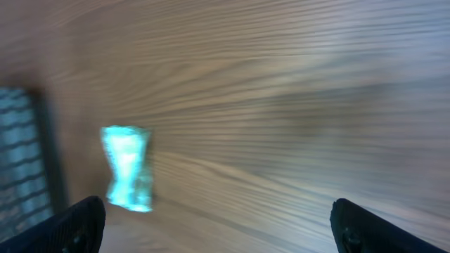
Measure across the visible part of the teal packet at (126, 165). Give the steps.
True span ~ 12.2 cm
Edge pixels: (125, 127), (128, 209)
Span in the image = sqrt((128 - 125)**2 + (209 - 127)**2) = 82 px
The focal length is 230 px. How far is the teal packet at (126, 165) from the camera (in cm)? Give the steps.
Depth = focal length * true span / span in the image = 230 * 12.2 / 82 = 34.2 cm
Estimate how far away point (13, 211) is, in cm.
42.3
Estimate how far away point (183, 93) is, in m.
0.289
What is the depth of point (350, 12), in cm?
18.1
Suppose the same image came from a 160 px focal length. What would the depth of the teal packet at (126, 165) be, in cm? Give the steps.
Depth = focal length * true span / span in the image = 160 * 12.2 / 82 = 23.8 cm
